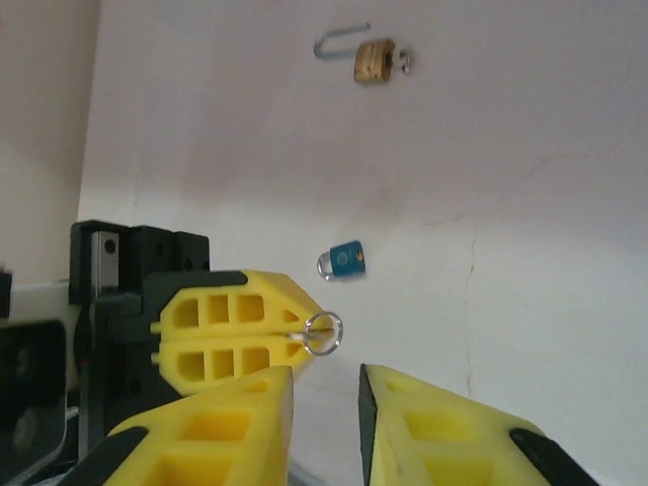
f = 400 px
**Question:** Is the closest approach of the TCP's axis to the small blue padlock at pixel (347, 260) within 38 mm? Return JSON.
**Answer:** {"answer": false}

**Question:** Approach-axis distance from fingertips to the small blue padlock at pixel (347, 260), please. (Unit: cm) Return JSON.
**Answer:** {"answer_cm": 19.6}

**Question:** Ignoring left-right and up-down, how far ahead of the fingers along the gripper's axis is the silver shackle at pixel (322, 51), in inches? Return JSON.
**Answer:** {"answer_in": 12.3}

